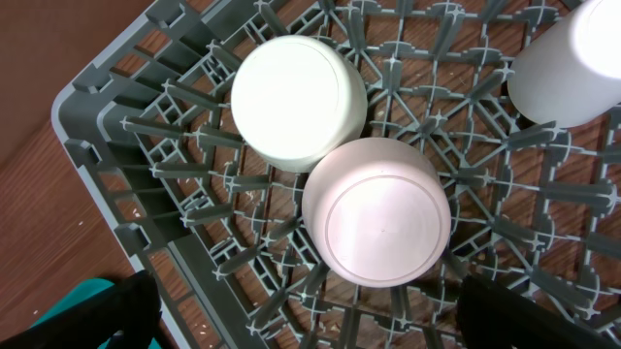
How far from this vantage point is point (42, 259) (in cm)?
41.7

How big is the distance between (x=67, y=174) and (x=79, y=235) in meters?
0.081

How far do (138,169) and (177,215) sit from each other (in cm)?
6.5

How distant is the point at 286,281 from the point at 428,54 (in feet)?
0.870

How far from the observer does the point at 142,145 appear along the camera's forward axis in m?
0.359

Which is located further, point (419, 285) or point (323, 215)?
point (419, 285)

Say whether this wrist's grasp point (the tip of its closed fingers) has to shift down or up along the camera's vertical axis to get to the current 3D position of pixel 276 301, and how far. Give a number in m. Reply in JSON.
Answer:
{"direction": "down", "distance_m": 0.087}

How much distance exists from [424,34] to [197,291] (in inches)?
13.04

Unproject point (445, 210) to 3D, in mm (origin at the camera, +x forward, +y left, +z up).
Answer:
(218, -96, -26)

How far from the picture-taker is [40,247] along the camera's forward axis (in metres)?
0.418

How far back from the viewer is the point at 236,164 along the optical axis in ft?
1.131

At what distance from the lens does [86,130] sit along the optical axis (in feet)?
1.011

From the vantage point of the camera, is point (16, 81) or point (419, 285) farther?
point (16, 81)

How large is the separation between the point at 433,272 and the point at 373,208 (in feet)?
0.442

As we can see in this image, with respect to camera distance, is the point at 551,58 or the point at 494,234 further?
the point at 494,234

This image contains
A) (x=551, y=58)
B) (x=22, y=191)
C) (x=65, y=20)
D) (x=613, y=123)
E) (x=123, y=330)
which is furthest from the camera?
(x=22, y=191)

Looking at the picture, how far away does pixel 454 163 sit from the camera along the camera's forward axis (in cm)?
29.3

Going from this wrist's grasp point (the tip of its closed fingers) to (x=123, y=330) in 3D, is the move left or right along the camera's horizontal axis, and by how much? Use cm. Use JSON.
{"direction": "left", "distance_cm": 4.6}

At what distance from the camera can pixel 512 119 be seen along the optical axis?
10.94 inches

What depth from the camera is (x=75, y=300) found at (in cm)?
39.3

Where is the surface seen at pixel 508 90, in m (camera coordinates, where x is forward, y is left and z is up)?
(0.270, -0.174, 0.072)

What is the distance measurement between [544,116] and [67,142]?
1.339 ft

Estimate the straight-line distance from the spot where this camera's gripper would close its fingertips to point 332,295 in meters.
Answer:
0.253

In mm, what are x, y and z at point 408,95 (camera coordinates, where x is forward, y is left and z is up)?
(305, -98, 76)

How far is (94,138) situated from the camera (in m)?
0.311

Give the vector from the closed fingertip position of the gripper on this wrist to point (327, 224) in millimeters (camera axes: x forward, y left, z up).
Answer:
(129, -14, -2)

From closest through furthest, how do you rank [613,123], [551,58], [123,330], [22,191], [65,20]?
[123,330]
[551,58]
[613,123]
[65,20]
[22,191]
